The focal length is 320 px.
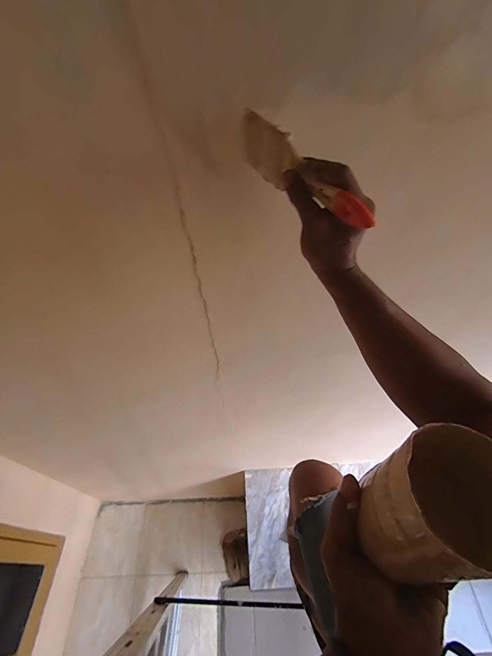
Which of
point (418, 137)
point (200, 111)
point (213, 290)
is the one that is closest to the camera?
point (200, 111)

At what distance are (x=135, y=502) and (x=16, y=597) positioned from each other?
67.4 centimetres

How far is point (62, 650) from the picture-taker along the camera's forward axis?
62.86 inches

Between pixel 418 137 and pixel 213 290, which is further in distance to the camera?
pixel 213 290

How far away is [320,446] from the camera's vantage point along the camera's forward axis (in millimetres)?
1377

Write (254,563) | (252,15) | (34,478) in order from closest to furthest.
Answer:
(252,15)
(254,563)
(34,478)

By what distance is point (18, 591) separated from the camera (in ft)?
5.005

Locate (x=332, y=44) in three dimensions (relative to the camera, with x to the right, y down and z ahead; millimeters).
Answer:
(102, -337, 378)

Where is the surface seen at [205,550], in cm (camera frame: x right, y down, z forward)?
(-23.9, 131.3, 187.9)

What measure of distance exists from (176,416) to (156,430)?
171 millimetres

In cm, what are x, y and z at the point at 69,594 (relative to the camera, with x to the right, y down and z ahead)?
(-93.5, 141.3, 168.9)

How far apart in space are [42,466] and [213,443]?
0.947m

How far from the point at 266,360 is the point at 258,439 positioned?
607 mm

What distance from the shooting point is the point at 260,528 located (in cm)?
148.4

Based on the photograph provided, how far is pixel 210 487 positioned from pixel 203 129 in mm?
2116

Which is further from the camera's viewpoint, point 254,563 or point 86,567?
point 86,567

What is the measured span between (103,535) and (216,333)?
6.353 ft

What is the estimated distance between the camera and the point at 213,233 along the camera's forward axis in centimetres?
54.8

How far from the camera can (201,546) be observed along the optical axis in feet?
6.224

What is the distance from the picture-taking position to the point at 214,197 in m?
0.489

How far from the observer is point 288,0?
339 mm

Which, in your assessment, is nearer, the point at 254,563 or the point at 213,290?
the point at 213,290

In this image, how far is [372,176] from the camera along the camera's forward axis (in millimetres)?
573
